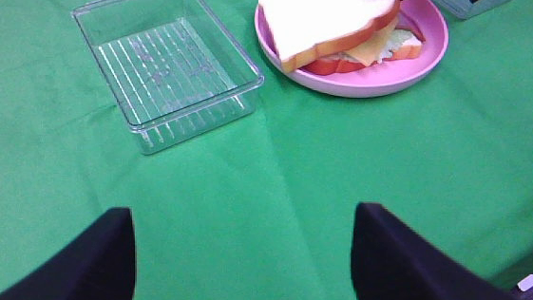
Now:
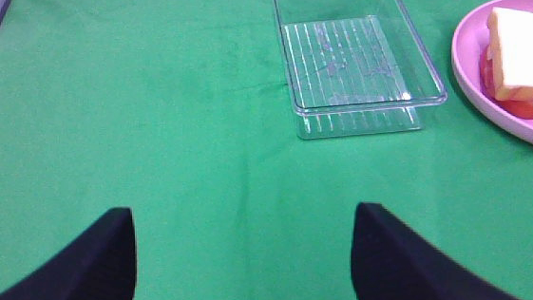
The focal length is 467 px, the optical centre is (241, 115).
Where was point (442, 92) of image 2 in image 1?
[258, 75]
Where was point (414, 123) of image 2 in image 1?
[245, 109]
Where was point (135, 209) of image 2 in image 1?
out of view
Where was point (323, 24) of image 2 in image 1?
[137, 36]
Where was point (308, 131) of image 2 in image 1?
[150, 145]
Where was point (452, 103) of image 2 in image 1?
[271, 81]
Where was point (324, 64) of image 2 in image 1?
[149, 75]
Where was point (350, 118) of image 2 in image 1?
[187, 120]
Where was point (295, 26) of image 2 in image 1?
[110, 44]
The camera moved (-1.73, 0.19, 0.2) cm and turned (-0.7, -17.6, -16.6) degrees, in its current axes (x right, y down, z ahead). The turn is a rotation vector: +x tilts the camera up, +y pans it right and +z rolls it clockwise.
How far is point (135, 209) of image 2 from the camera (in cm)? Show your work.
Same point in image 1: out of view, so can't triangulate
Estimated depth ≈ 40.3 cm
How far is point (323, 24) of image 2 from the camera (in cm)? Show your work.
Same point in image 1: (137, 36)
Lens distortion: small
Corrected for the turn = (137, 36) rotated by (0.7, 17.6, 16.6) degrees = (308, 26)
Shift in x = 308 - 323 = -15 px
Pixels from centre = 308 - 241 = 67 px
Depth = (focal length × move right - pixels from centre × move ahead) / shift = (467 × (-1.73) - 67 × 0.2) / (-15) = (-807.91 - 13.4) / (-15) = -821.31 / (-15) = 54.8 cm
